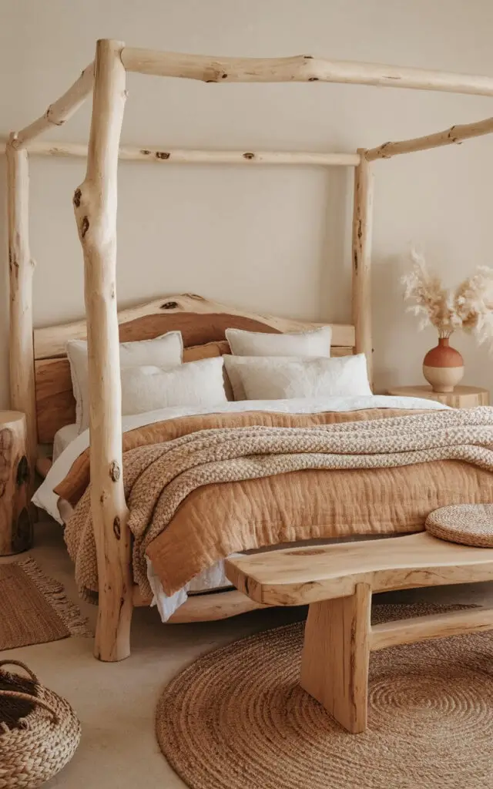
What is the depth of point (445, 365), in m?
4.82
